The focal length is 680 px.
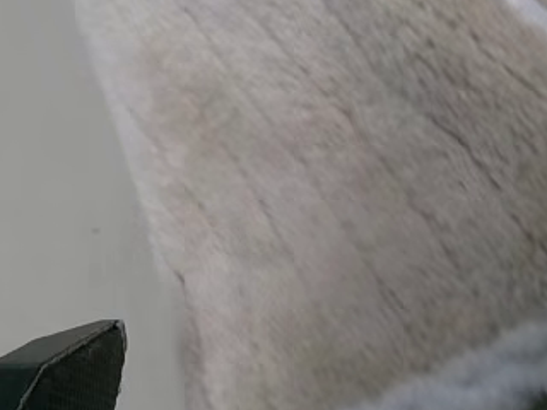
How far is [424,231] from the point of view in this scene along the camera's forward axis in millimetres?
90

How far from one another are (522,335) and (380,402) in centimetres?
2.1

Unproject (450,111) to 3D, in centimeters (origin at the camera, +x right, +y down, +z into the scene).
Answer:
(2.3, -1.2, 9.1)

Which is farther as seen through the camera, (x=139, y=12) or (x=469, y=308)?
(x=139, y=12)

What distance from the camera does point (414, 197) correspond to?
9.2 centimetres

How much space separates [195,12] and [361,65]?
4.1 centimetres

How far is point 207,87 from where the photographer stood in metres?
0.124

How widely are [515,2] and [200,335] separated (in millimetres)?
71

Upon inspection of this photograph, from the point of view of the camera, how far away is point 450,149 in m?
0.090

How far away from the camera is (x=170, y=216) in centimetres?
12.7

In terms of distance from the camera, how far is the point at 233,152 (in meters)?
0.116

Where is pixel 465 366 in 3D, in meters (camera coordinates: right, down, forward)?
(0.024, 0.020, 0.083)

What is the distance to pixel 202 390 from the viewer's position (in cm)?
11.7

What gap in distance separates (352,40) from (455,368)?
0.050 metres

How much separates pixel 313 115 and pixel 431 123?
20 millimetres

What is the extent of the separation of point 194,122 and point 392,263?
5.0 centimetres

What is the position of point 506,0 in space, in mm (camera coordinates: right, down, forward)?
(29, -26, 87)

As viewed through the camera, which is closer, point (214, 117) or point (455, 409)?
point (455, 409)

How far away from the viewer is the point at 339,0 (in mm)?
104

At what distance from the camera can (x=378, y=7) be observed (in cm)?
9.9

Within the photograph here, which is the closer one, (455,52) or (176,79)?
(455,52)
